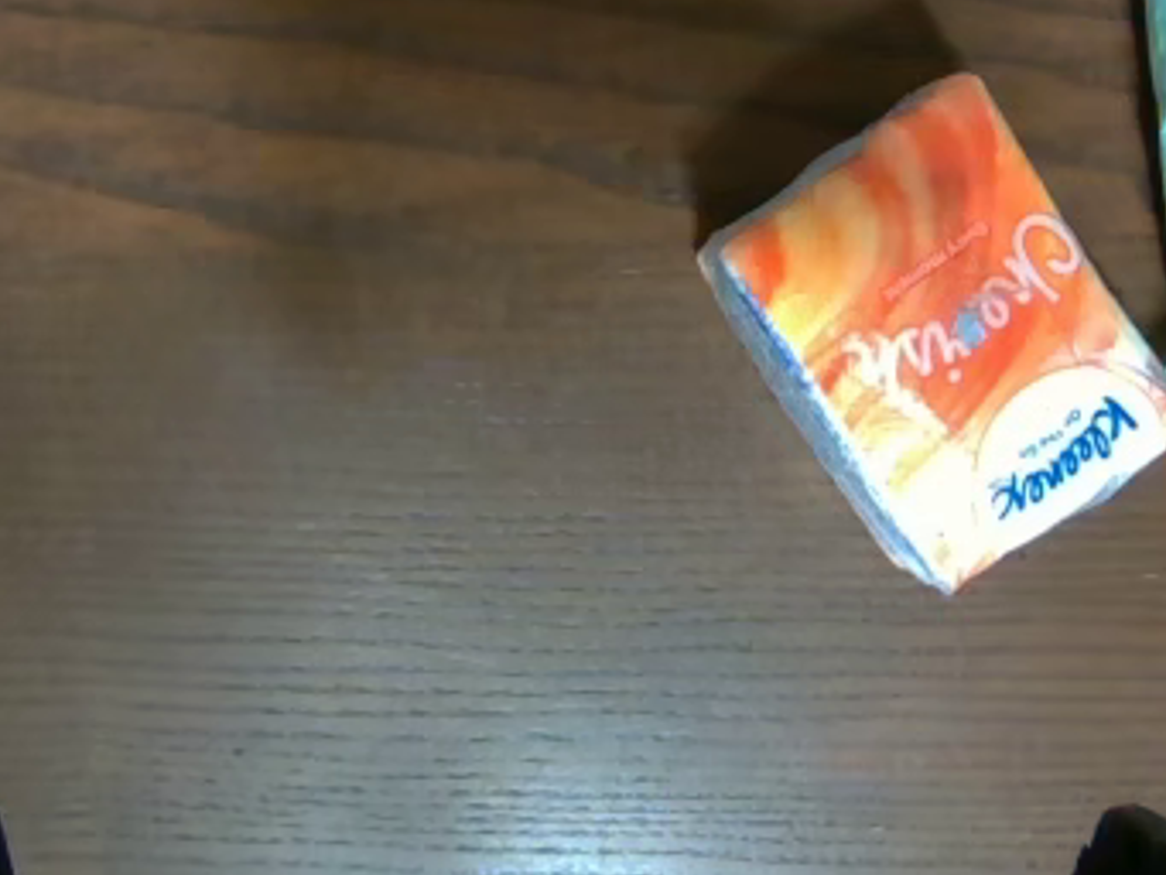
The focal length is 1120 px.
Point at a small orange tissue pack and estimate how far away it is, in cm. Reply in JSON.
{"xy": [979, 391], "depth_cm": 18.2}
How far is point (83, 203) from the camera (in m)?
0.204
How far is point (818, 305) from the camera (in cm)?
18.1
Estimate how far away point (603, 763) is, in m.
0.222
